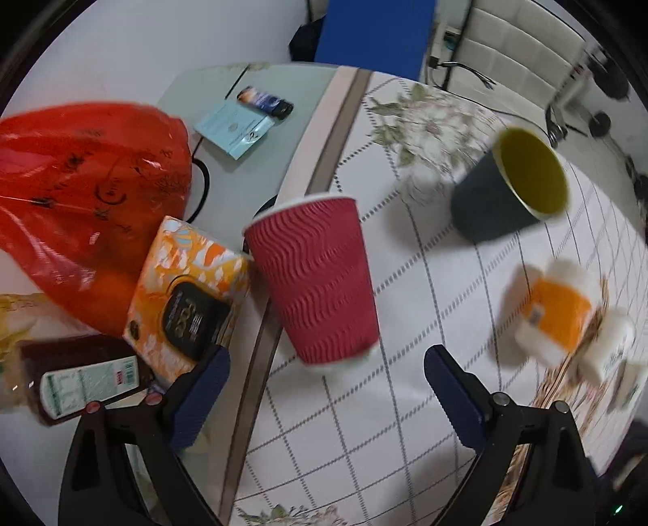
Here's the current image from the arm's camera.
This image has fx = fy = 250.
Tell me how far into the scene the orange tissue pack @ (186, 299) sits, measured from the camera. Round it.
19 centimeters.
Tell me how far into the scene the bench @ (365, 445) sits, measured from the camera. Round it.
23 centimeters.
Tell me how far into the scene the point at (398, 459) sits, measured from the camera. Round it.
22 centimeters.
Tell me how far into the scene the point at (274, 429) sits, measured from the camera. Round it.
24 centimeters.
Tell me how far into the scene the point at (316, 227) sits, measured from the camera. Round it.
16 centimeters.
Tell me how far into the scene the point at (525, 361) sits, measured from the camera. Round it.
21 centimeters.
